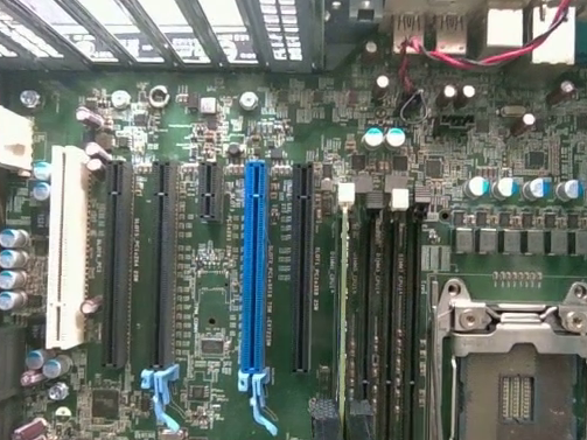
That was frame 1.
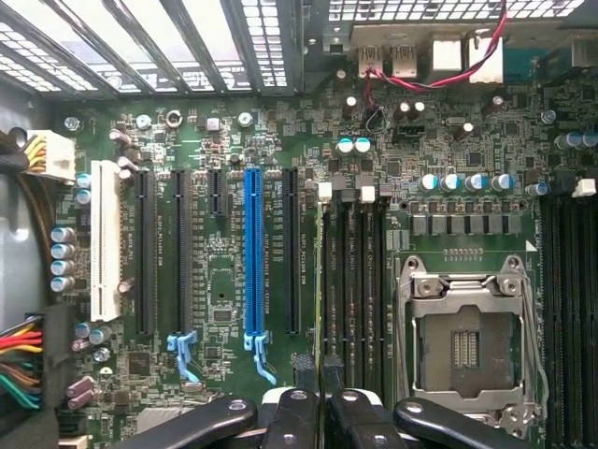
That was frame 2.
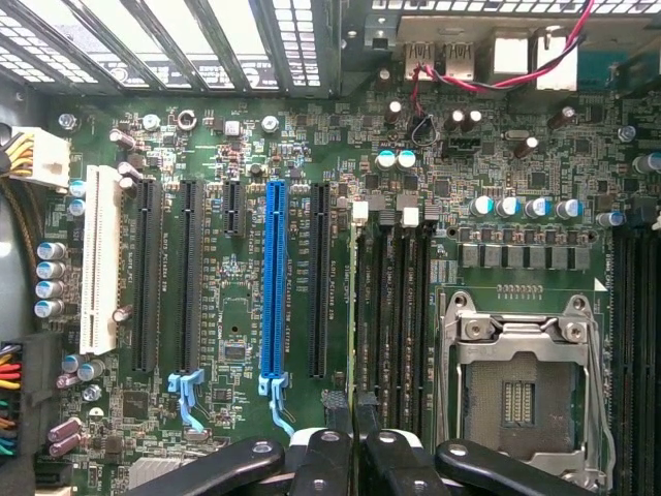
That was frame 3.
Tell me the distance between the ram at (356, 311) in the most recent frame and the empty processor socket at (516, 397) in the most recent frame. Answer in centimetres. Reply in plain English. It's about 9 centimetres.
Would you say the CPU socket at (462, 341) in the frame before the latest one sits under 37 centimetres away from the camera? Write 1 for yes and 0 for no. 1
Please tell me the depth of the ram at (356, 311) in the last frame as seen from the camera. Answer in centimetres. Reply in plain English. Roughly 19 centimetres from the viewpoint.
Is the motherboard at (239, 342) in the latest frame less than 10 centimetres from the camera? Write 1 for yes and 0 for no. 0
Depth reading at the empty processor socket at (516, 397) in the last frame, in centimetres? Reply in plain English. Approximately 19 centimetres.
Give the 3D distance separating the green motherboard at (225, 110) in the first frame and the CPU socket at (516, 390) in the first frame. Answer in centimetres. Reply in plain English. approx 18 centimetres
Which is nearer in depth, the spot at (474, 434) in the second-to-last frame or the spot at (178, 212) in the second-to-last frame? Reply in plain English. It looks like the spot at (474, 434) in the second-to-last frame is nearer.
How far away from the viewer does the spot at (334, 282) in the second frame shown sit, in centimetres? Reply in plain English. Roughly 20 centimetres.
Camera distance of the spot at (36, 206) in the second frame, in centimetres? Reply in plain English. Looks like 20 centimetres.
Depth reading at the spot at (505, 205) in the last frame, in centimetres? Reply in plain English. That's 19 centimetres.
